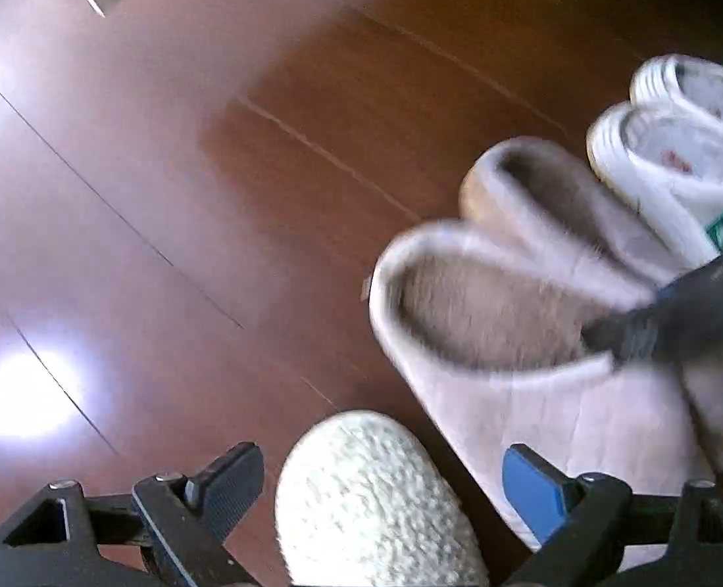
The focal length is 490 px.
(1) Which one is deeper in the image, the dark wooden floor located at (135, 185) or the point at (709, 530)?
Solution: The dark wooden floor located at (135, 185).
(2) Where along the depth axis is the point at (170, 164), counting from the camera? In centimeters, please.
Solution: 42.1 centimeters.
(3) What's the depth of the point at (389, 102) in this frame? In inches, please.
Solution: 16.4 inches.
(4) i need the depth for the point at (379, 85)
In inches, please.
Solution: 16.7 inches.
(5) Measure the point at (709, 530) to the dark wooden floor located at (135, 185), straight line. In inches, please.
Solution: 18.5 inches.
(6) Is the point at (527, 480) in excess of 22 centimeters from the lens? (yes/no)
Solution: No.
